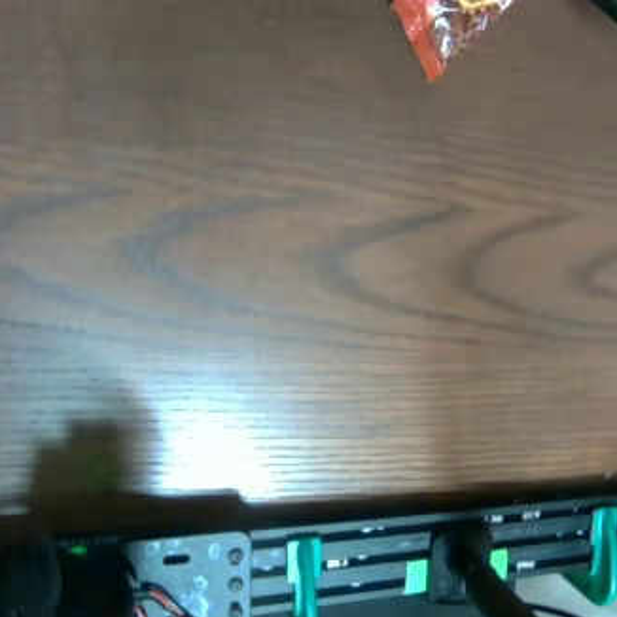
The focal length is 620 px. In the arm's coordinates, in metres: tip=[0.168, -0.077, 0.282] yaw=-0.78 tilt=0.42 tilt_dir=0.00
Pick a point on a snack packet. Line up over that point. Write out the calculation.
Snack packet: at (430, 31)
Where the gripper would land: (198, 321)
Gap right in the image ≈ 0.144 m
Gap up in the image ≈ 0.179 m
Image right, in the arm's axes = (cos(yaw), sin(yaw)) = (cos(-0.78), sin(-0.78)) = (0.711, -0.703)
Image up, in the arm's axes = (-sin(yaw), cos(yaw)) = (0.703, 0.711)
Move = gap right × image right + gap up × image up = 0.144 × (0.711, -0.703) + 0.179 × (0.703, 0.711) = (0.228, 0.026) m
Target = tip + move = (0.168, -0.077) + (0.228, 0.026) = (0.396, -0.051) m
Length of the move = √(0.228² + 0.026²) = 0.229 m
Lined up already (within 0.02 m)? 0.229 ≥ 0.02, so no
